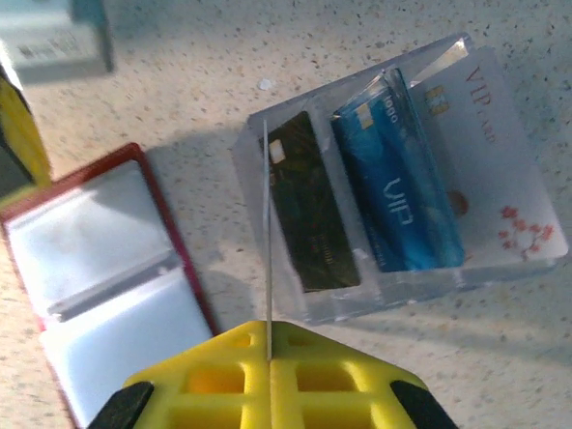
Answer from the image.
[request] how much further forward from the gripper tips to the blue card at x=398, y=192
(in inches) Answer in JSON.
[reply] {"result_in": 3.2}
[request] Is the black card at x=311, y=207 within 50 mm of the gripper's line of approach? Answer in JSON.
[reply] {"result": true}
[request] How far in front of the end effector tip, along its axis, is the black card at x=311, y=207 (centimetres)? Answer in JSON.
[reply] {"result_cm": 9.5}
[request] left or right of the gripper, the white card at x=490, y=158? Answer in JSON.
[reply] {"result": "right"}
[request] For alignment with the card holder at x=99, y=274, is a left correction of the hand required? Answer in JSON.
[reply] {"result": true}
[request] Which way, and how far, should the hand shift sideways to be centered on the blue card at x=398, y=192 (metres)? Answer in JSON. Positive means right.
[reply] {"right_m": 0.057}
